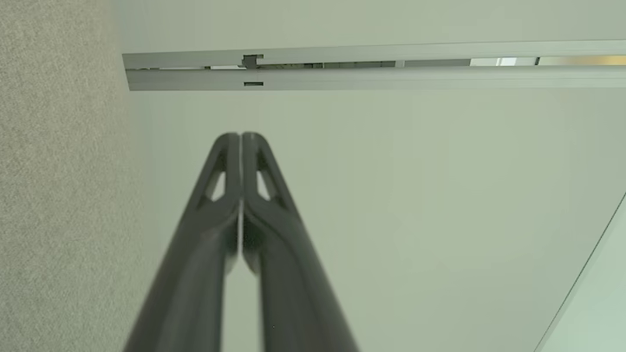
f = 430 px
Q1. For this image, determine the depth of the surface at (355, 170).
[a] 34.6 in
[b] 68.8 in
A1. a

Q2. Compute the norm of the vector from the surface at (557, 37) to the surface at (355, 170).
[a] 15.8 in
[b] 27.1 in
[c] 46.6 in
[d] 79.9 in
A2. a

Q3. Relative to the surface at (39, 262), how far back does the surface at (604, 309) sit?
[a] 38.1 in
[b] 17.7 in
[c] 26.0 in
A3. a

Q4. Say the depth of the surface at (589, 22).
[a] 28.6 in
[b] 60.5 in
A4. a

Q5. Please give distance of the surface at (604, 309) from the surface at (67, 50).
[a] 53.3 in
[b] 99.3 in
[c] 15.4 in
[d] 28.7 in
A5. a

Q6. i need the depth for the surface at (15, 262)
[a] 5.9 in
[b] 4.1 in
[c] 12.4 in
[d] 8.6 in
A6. d

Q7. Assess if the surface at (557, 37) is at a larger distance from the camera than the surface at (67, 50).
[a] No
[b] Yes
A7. b

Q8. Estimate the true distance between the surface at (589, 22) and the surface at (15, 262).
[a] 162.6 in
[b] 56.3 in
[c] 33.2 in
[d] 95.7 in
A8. c

